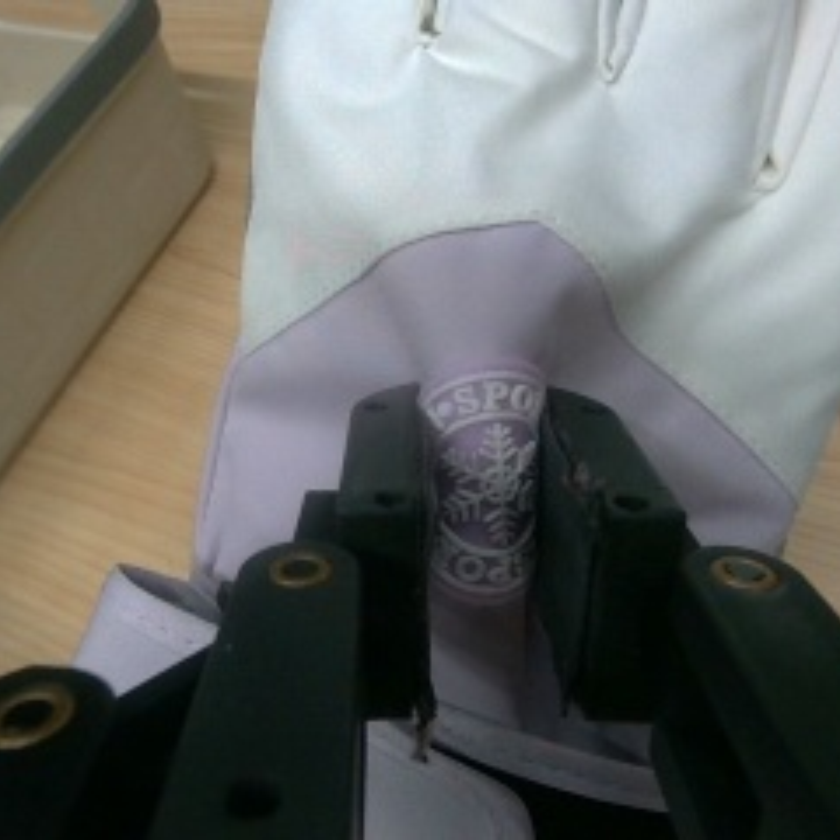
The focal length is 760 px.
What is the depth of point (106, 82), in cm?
27.2
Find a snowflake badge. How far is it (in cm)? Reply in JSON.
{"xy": [481, 407], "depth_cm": 9.6}
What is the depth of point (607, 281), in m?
0.103
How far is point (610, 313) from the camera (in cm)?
10.8
